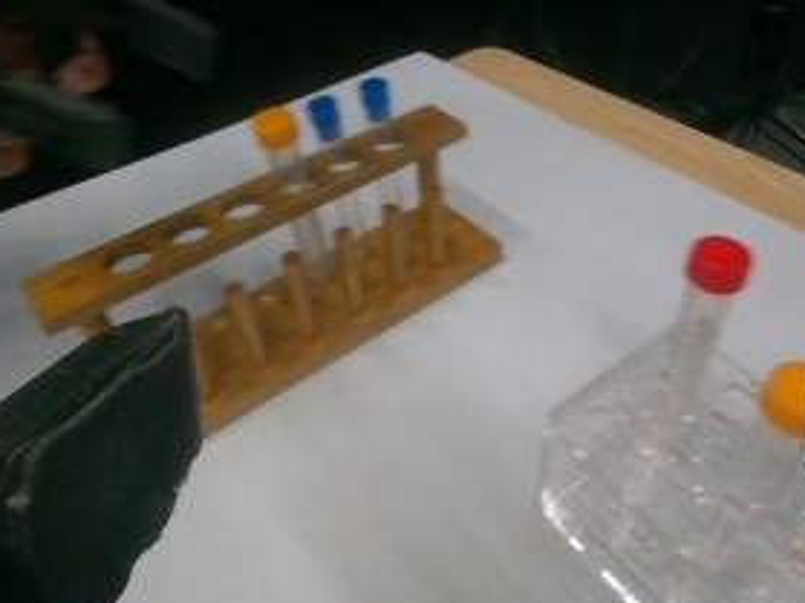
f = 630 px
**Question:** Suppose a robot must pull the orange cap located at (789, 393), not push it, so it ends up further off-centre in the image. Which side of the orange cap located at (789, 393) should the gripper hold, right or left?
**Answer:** right

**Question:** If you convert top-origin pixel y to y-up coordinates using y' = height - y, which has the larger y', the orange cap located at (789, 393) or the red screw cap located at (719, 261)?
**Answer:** the red screw cap

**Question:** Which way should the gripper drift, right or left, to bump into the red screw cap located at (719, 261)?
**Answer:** right

